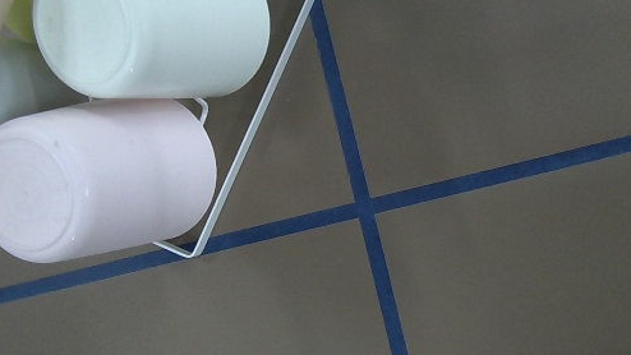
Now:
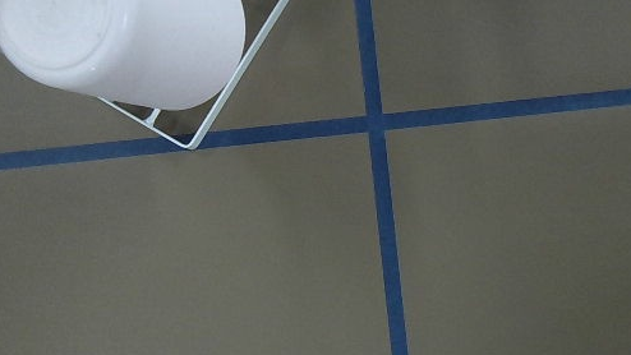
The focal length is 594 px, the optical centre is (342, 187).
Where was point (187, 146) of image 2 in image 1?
[190, 255]
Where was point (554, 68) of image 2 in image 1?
[533, 130]
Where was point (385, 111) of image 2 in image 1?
[372, 196]
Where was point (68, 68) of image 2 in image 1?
[45, 249]
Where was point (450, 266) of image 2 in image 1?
[456, 338]
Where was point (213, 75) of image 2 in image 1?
[189, 212]
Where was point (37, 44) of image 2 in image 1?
[17, 230]
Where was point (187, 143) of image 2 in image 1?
[190, 252]
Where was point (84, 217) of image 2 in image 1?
[109, 331]
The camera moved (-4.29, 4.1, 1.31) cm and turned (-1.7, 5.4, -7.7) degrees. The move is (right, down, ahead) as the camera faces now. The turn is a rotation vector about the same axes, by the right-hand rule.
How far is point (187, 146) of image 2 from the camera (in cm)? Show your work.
Same point in image 1: (190, 255)
Lens distortion: small
With the camera's turn undone = (190, 255) rotated by (1.7, -5.4, 7.7) degrees = (122, 214)
Disparity in y = 214 - 146 = 68 px
Pixels from centre = 214 - 187 = 27 px
Depth = (focal length * move down - pixels from centre * move ahead) / disparity = (594 * 4.1 - 27 * 1.31) / 68 = (2435.4 - 35.37) / 68 = 2400.03 / 68 = 35.3 cm
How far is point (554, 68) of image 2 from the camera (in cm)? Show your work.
Same point in image 1: (533, 130)
Lens distortion: small
With the camera's turn undone = (533, 130) rotated by (1.7, -5.4, 7.7) degrees = (480, 136)
Disparity in x = 480 - 554 = -74 px
Pixels from centre = 480 - 342 = 138 px
Depth = (focal length * move right - pixels from centre * move ahead) / disparity = (594 * (-4.29) - 138 * 1.31) / (-74) = (-2548.26 - 180.78) / (-74) = -2729.04 / (-74) = 36.9 cm
